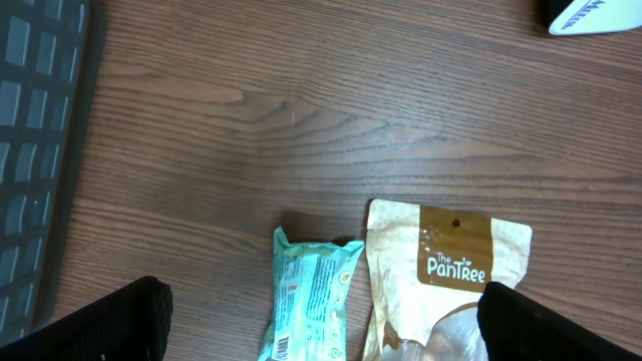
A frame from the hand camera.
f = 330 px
How would the fingertips need to move, in centimetres along the camera axes x right, y down, z forward, to reach the teal packet? Give x, y, z.
Answer: (-0.6, 3.6, 17.1)
Using the camera's axis convention (x right, y down, z forward), give the vector in centimetres that goes from the gripper's fingertips to the tan PanTree pouch.
Answer: (10.0, 2.5, 17.8)
How far and in which direction is the label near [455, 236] from the gripper's fingertips? Give it as x, y, z in centimetres using camera axes x right, y down, z forward.
Answer: (11.6, 1.4, 18.6)
